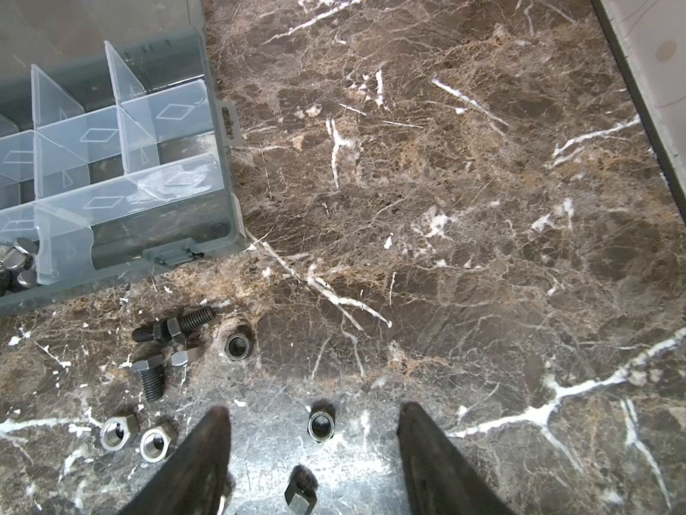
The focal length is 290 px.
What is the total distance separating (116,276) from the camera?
22.3cm

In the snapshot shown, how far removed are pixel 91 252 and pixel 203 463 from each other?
0.276 m

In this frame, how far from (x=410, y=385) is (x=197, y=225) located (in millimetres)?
231

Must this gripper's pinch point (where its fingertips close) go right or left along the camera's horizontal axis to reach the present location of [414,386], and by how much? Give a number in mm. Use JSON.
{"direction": "right", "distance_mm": 67}

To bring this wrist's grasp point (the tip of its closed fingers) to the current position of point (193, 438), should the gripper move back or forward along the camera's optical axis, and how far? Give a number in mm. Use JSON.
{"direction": "back", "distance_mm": 22}

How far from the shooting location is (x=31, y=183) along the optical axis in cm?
26.2

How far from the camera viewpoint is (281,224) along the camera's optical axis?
0.268 metres

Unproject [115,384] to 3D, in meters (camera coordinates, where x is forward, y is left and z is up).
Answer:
(0.233, 0.198, -0.103)

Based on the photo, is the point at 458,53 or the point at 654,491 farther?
the point at 458,53

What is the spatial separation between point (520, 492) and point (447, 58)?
36.6cm

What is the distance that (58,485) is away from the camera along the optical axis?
0.216m

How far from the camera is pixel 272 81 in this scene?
0.979 ft

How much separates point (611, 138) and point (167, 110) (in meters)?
0.411

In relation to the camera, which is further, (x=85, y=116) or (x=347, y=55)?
(x=347, y=55)

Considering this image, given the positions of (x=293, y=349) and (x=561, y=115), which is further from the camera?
(x=561, y=115)

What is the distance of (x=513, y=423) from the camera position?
24.3 centimetres

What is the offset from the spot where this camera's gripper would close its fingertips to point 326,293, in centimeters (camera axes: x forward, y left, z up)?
(16.1, 0.7, 2.1)

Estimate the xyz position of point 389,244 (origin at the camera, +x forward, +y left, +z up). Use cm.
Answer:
(26.8, -4.0, 1.1)

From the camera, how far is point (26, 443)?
0.220 metres

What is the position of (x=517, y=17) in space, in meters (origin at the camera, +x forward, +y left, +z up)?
(0.323, -0.181, 0.236)

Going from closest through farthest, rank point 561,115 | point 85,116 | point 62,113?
point 85,116 < point 62,113 < point 561,115

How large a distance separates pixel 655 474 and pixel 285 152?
0.384m

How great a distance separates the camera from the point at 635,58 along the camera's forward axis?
0.321m

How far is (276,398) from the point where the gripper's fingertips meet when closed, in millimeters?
161

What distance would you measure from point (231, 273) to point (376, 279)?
0.132 metres

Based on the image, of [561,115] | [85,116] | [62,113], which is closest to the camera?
[85,116]

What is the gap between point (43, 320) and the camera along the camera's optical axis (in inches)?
9.44
